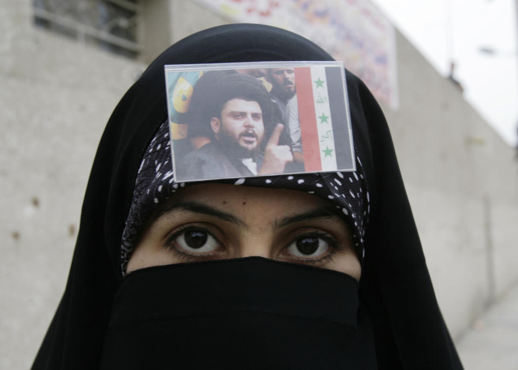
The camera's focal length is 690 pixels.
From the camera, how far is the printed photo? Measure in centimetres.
36.9 centimetres.
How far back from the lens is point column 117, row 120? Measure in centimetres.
44.2 centimetres.
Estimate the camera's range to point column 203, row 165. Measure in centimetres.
36.3 centimetres.
